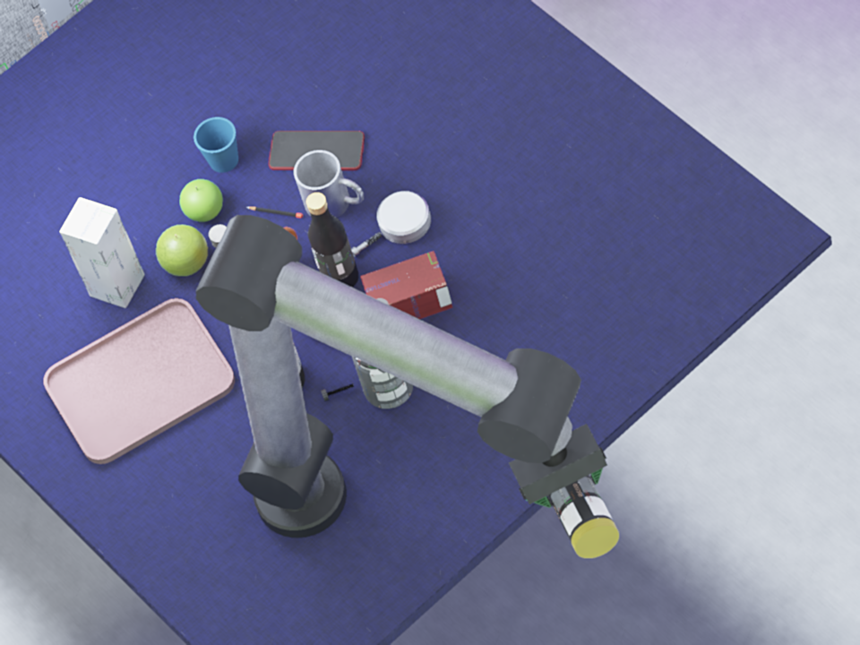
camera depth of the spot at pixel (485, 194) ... 5.06 meters
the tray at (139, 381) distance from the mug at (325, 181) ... 0.46 meters
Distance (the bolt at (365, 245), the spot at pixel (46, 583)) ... 1.20 meters
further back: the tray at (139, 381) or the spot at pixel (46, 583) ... the spot at pixel (46, 583)
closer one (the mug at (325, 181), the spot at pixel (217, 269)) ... the spot at pixel (217, 269)
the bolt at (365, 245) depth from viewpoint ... 5.03 meters
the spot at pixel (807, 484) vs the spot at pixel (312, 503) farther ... the spot at pixel (807, 484)
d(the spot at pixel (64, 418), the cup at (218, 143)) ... 0.56 meters
